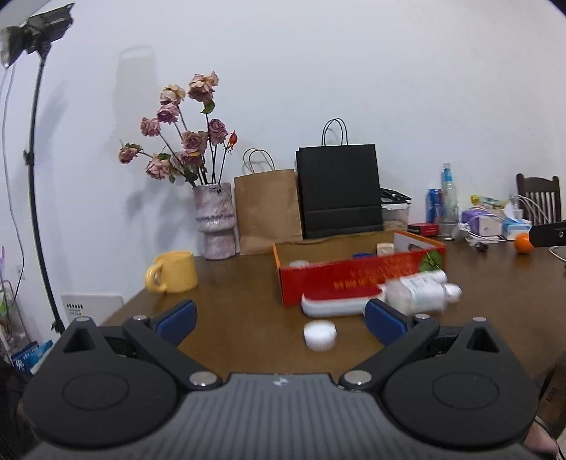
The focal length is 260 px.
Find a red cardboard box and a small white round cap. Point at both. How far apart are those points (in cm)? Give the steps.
Red cardboard box: at (357, 280), depth ≈ 43.4 cm
Small white round cap: at (319, 335), depth ≈ 30.7 cm
Difference in the image plane ≈ 9.6 cm
Depth difference = 43.4 - 30.7 = 12.7 cm
Distance = √(difference in the image plane² + depth difference²) = √(9.6² + 12.7²) = 15.9 cm
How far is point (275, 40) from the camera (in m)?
0.806
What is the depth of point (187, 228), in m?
0.925
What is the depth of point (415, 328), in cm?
8.4
